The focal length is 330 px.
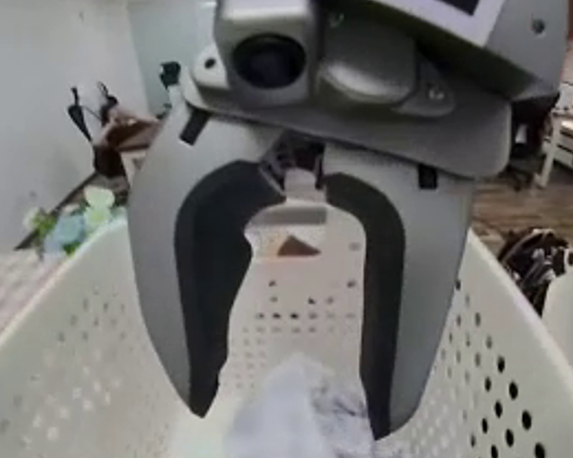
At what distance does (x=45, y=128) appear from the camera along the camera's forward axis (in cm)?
258.2

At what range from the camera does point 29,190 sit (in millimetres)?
2407

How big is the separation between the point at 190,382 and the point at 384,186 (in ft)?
0.35

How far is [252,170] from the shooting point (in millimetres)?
131

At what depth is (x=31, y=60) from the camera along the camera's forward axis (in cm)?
235.0

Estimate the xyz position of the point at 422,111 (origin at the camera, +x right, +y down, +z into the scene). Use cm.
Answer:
(4.9, -4.4, 12.1)

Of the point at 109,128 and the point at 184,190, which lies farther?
the point at 109,128

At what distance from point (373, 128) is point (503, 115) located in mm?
54

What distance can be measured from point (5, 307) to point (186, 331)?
1.985 ft

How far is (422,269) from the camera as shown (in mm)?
119

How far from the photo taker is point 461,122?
0.397 feet

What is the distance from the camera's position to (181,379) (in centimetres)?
12.1

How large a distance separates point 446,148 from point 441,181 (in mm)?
12

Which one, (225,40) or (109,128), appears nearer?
(225,40)

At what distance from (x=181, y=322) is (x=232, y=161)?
65mm

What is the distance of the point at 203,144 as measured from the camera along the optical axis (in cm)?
12.5

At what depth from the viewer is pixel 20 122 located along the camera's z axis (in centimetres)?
226.3

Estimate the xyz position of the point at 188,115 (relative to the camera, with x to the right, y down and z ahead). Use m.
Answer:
(-0.037, -0.045, 0.127)

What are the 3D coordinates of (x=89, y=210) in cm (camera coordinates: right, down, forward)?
(-27.5, -3.6, 43.5)

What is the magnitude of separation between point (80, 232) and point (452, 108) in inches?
17.62
